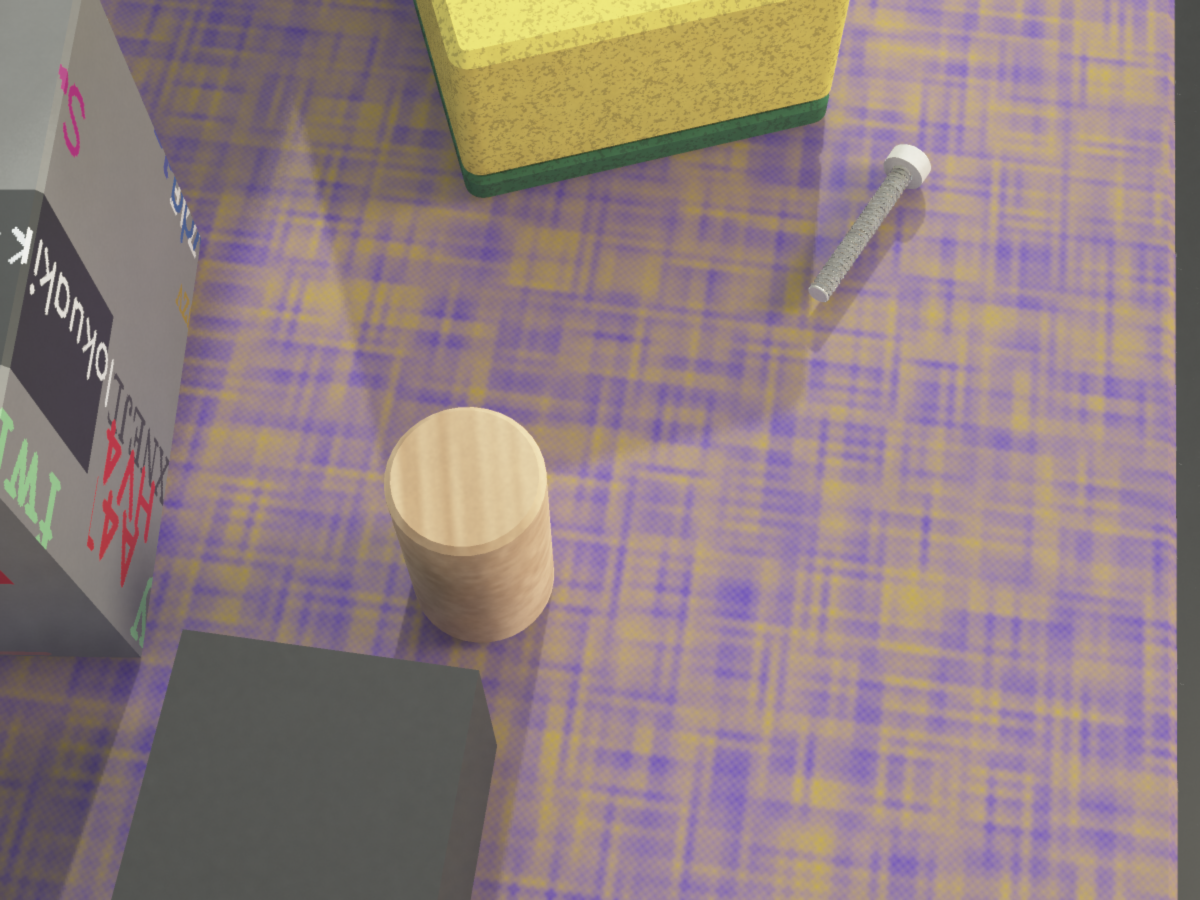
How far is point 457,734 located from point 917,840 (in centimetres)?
7.6

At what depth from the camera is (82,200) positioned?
0.21 m

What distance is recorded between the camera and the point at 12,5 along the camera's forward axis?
211 millimetres

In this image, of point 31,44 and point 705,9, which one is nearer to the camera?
point 31,44

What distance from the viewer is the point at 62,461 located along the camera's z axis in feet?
0.68

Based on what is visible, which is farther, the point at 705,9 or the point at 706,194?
the point at 706,194

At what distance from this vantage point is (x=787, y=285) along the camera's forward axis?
0.892 ft

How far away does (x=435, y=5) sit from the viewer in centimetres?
25.1

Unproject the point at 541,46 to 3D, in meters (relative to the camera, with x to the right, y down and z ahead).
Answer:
(-0.009, -0.063, 0.247)

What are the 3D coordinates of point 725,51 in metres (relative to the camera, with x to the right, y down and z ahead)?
(0.021, -0.065, 0.259)

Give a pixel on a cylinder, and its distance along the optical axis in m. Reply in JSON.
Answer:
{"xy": [473, 522], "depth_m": 0.211}

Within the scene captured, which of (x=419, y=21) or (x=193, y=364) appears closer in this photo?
(x=193, y=364)

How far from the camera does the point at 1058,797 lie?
0.772 ft

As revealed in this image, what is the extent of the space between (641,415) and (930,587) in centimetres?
5.4

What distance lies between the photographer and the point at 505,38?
246 millimetres

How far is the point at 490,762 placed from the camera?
232 millimetres

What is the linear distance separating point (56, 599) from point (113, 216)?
55 millimetres

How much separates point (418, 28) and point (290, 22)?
0.02 meters
